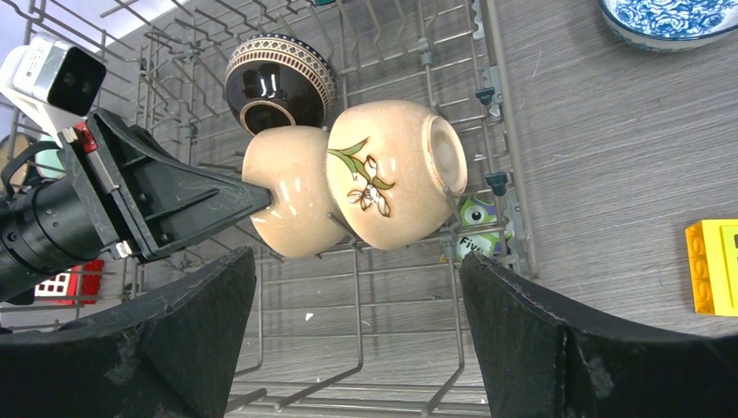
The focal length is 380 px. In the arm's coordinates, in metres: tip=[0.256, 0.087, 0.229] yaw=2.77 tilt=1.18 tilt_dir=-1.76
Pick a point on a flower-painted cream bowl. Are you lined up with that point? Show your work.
Flower-painted cream bowl: pixel (395, 152)
Going straight down, the gripper lands at: (458, 291)
Gap right in the image ≈ -0.009 m
Gap up in the image ≈ 0.079 m
Image right, in the arm's axes = (cos(yaw), sin(yaw)) = (cos(2.77), sin(2.77)) = (-0.932, 0.363)
Image up, in the arm's axes = (-sin(yaw), cos(yaw)) = (-0.363, -0.932)
Move = gap right × image right + gap up × image up = -0.009 × (-0.932, 0.363) + 0.079 × (-0.363, -0.932) = (-0.020, -0.077) m
Goal = tip + move = (0.256, 0.087) + (-0.020, -0.077) = (0.236, 0.010) m
Length of the move = √((-0.020)² + (-0.077)²) = 0.080 m
Lined up (within 0.02 m)? 0.080 ≥ 0.02, so no
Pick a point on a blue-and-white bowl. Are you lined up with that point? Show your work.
Blue-and-white bowl: pixel (660, 25)
Going straight down, the gripper lands at: (458, 291)
Gap right in the image ≈ 0.183 m
Gap up in the image ≈ 0.211 m
Image right, in the arm's axes = (cos(yaw), sin(yaw)) = (cos(2.77), sin(2.77)) = (-0.932, 0.363)
Image up, in the arm's axes = (-sin(yaw), cos(yaw)) = (-0.363, -0.932)
Move = gap right × image right + gap up × image up = 0.183 × (-0.932, 0.363) + 0.211 × (-0.363, -0.932) = (-0.247, -0.130) m
Goal = tip + move = (0.256, 0.087) + (-0.247, -0.130) = (0.009, -0.043) m
Length of the move = √((-0.247)² + (-0.130)²) = 0.279 m
Lined up (within 0.02 m)? 0.279 ≥ 0.02, so no
